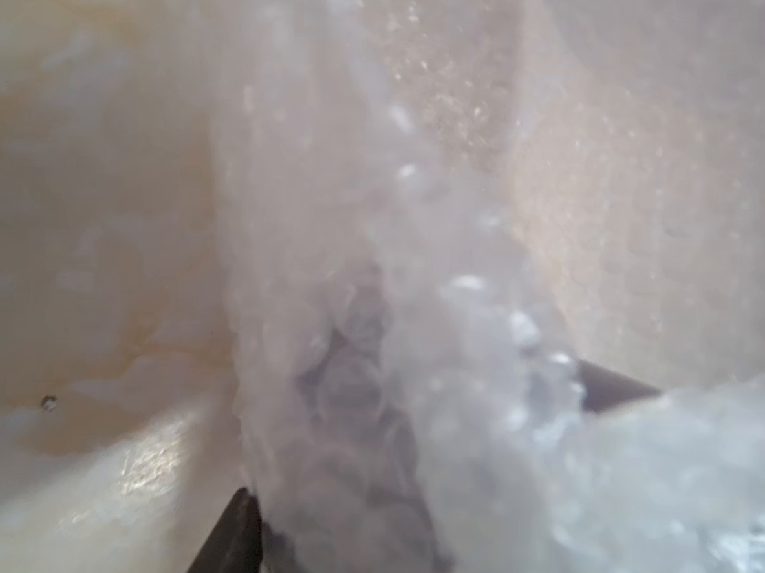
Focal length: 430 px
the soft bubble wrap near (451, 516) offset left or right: Right by 2.4 cm
